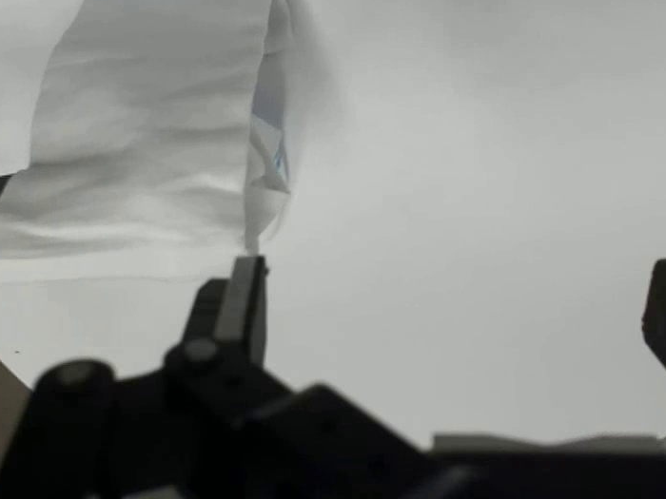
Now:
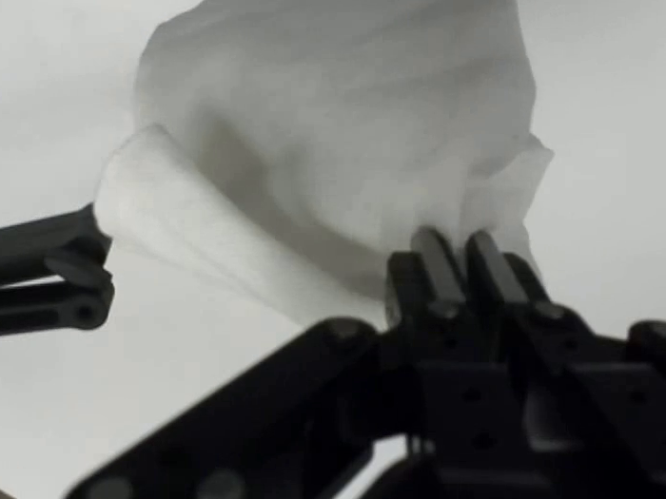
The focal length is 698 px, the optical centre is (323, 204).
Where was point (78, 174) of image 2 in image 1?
hidden
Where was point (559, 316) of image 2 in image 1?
on the gripper
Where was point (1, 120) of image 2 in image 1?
hidden
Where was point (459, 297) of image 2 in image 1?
on the gripper
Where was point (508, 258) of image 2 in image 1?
on the gripper
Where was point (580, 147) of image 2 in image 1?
out of view
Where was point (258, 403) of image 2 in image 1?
on the gripper
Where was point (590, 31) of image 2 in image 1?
out of view
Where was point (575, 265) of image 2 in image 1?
out of view
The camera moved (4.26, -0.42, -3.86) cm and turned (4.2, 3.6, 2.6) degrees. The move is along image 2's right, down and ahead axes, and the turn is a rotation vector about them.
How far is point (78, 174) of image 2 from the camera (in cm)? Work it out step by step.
In image 1: hidden, so can't triangulate
Depth by eye: about 61.7 cm
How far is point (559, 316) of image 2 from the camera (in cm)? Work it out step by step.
In image 1: it moves with the camera, so can't triangulate
Depth by eye: about 12.8 cm
